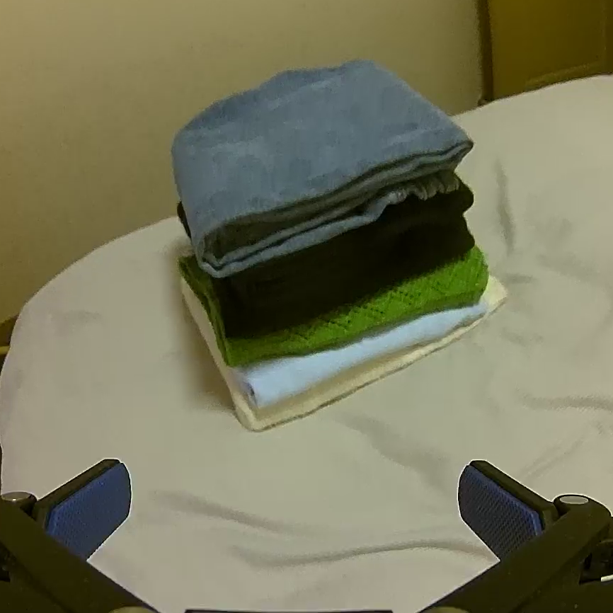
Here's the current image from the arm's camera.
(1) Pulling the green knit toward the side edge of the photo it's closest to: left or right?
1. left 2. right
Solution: 2
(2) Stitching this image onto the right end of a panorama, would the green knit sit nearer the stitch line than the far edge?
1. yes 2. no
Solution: 2
